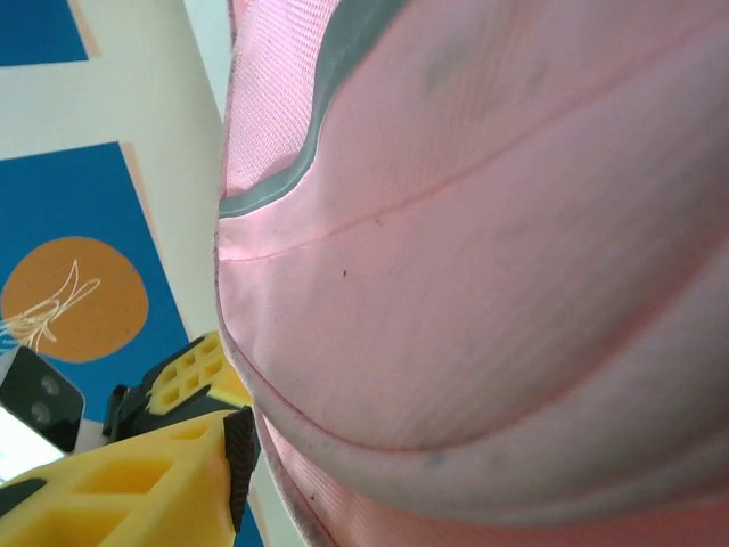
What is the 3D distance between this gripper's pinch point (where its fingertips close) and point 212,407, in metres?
0.133

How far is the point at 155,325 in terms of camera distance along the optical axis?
618 millimetres

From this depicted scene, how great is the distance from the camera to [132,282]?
23.83 inches

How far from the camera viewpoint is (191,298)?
25.29 inches

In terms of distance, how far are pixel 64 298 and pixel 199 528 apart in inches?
24.08

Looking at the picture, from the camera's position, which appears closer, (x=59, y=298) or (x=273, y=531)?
(x=59, y=298)

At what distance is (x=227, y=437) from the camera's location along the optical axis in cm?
7.9

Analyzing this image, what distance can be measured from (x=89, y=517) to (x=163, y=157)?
2.126ft

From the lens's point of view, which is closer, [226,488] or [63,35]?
[226,488]

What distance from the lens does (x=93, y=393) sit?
57.8 centimetres

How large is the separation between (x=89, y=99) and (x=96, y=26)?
0.099 m

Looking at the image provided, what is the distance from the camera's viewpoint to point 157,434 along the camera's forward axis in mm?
78

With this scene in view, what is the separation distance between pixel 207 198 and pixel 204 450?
63.1cm

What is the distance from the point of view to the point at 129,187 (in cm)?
60.5

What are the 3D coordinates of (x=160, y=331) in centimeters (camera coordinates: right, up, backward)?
(-28.2, -8.0, -62.1)

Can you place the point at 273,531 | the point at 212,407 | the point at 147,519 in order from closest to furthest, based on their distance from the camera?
the point at 147,519 → the point at 212,407 → the point at 273,531

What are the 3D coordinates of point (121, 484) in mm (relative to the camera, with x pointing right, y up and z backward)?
(-39, -34, -72)

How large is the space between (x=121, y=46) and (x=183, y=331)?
40.0cm

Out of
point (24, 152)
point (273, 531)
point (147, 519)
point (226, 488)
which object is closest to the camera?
point (147, 519)

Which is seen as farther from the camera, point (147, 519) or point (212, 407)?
point (212, 407)

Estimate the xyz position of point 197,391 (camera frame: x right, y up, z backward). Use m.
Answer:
(-0.077, -0.055, -0.209)

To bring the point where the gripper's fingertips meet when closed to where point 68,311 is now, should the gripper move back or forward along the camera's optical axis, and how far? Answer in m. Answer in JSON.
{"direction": "forward", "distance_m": 0.473}

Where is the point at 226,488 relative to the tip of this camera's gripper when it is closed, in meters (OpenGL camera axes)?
(-0.026, -0.005, 0.015)

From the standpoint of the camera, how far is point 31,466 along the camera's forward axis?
0.187 m

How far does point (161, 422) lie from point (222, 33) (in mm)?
474

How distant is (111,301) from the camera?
592mm

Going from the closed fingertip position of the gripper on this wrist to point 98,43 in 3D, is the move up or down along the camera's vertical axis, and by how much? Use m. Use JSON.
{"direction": "up", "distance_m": 0.340}
